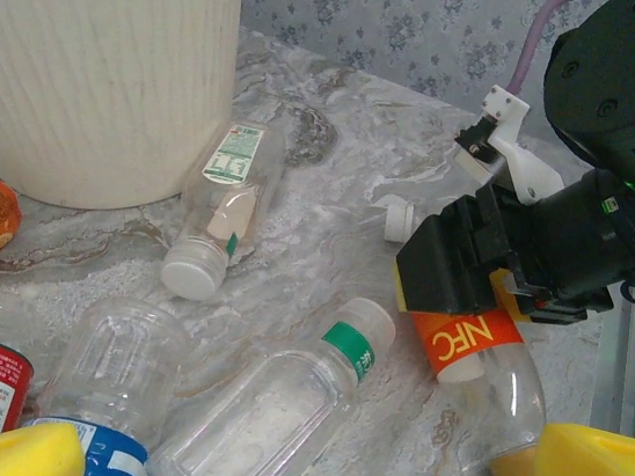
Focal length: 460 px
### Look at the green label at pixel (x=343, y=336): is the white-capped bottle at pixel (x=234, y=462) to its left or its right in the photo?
left

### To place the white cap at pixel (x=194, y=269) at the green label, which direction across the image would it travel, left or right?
right

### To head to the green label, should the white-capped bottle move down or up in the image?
up

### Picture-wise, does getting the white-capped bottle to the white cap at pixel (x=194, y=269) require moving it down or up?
up

